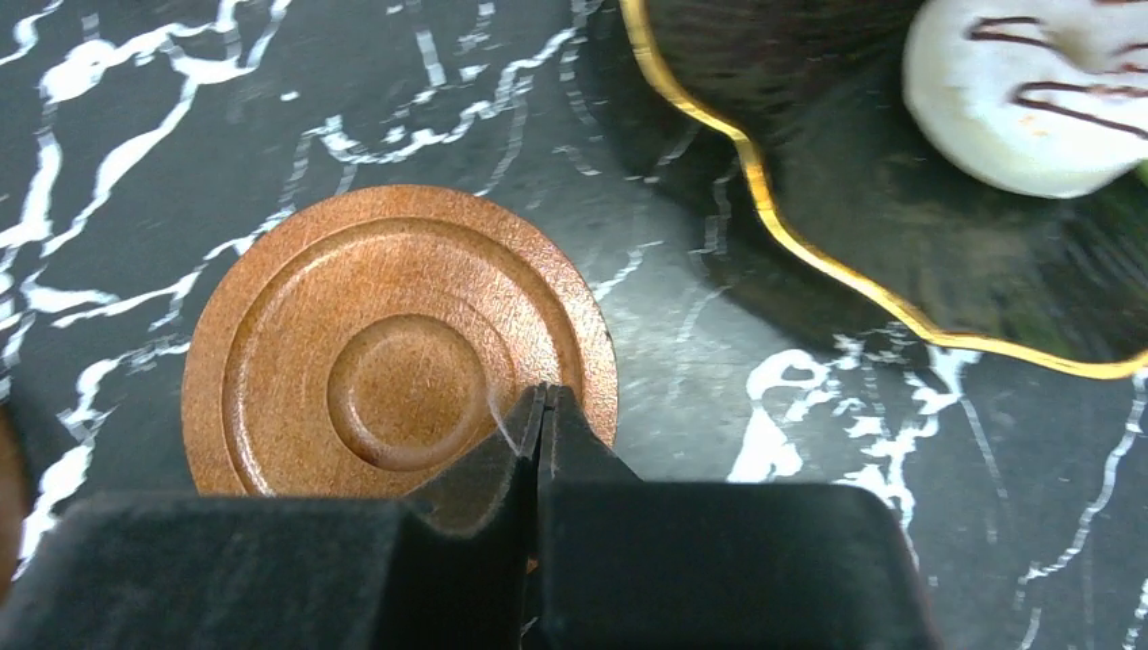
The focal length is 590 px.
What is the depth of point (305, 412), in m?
0.15
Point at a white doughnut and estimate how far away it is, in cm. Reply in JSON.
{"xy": [1026, 68], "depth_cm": 14.2}
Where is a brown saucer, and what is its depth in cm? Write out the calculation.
Location: (404, 305)
Edges: (182, 390), (589, 291)
Size in the image = √((589 − 182)² + (390 − 291)²) = 419 px
Real size ≈ 10.4 cm
Distance from the camera = focal length × real size / size in the image = 590 × 10.4 / 419 = 14.6 cm
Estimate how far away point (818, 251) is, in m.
0.13
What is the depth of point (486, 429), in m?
0.15
